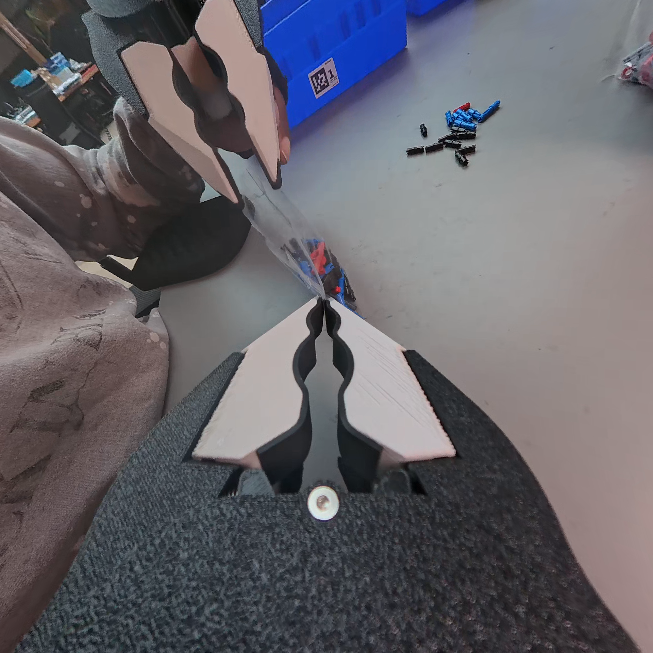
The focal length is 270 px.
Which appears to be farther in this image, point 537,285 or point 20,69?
point 20,69

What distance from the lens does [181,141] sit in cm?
14.6

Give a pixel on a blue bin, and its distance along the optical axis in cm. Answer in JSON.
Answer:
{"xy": [335, 53], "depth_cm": 36.7}

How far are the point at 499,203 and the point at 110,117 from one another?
18.211 ft

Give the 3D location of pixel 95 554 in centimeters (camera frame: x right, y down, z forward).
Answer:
(-4.1, 4.1, 4.9)

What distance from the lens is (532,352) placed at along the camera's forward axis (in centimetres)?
14.7

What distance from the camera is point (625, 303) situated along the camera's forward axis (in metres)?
0.141

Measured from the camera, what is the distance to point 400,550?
46 millimetres

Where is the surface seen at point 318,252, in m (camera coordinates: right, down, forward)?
(-0.005, -0.045, 0.166)

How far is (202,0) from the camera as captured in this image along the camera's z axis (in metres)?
0.144

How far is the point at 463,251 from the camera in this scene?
0.642ft

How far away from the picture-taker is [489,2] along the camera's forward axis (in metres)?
0.355

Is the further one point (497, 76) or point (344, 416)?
point (497, 76)

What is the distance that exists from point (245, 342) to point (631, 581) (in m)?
0.241

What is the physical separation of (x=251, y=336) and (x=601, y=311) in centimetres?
23.1

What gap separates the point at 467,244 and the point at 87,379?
292mm

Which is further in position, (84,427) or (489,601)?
(84,427)

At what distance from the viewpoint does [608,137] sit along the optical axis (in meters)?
0.193
